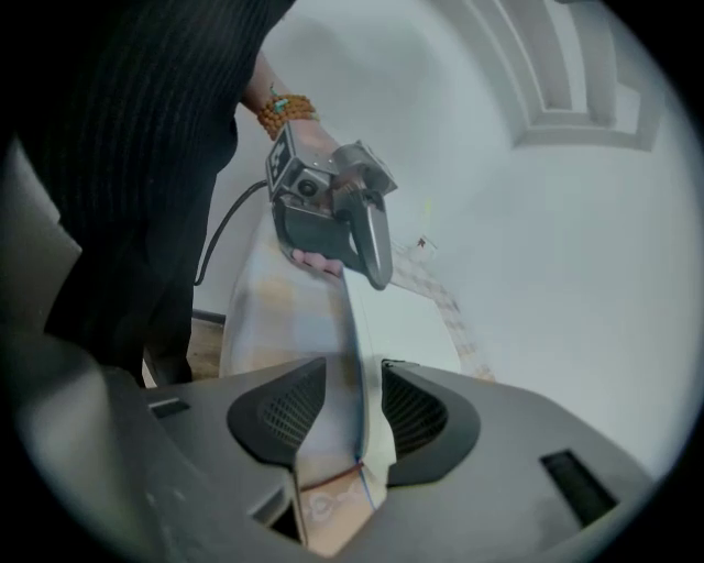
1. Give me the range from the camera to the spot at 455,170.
49.9 cm
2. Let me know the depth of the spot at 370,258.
15.0 cm
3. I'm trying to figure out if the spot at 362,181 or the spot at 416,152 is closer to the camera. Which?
the spot at 362,181
